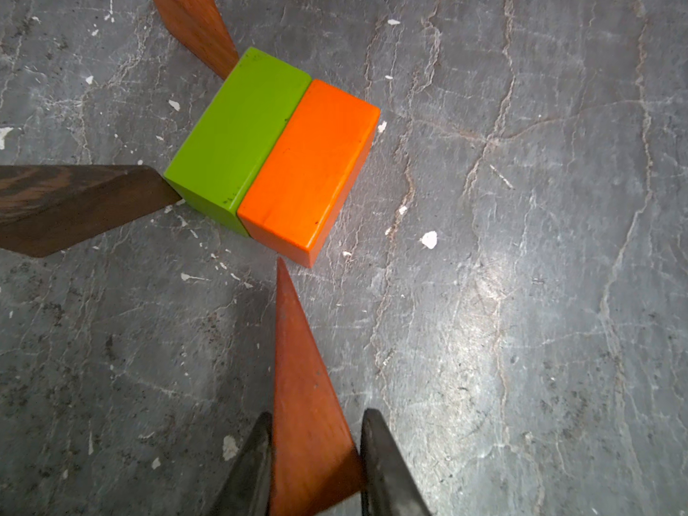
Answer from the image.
(1) What is the depth value of the spot at pixel (422, 489)? Round it. Reply in plain English.
Solution: Seen from the camera, the spot at pixel (422, 489) lies at a depth of 12 centimeters.
(2) I want to know how far the orange brick at pixel (308, 164) is from the green brick at pixel (240, 134). Round it. Reply in plain English.
Solution: Measured point to point, the orange brick at pixel (308, 164) and the green brick at pixel (240, 134) are 3 centimeters apart.
(3) Quick check: how far is the dark brown wedge at pixel (63, 206) from the orange-brown wedge at pixel (193, 22)? Round it. Reply in plain English.
Solution: A string stretched from the dark brown wedge at pixel (63, 206) to the orange-brown wedge at pixel (193, 22) would measure 9 centimeters.
(4) distance camera the orange brick at pixel (308, 164)
Round it. Reply in plain English.
Solution: From the lens, the orange brick at pixel (308, 164) is about 11 centimeters away.
